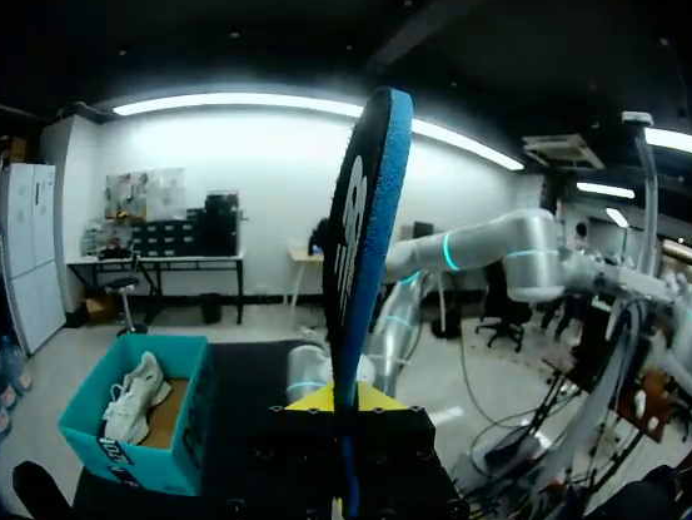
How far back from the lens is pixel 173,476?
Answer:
Roughly 25.9 centimeters
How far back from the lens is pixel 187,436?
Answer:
Roughly 33.3 centimeters
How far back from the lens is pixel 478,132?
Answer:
Roughly 335.5 centimeters
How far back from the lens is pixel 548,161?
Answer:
Roughly 300.5 centimeters
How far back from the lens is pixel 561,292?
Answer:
Roughly 41.2 centimeters
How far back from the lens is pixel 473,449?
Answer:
Roughly 85.4 centimeters
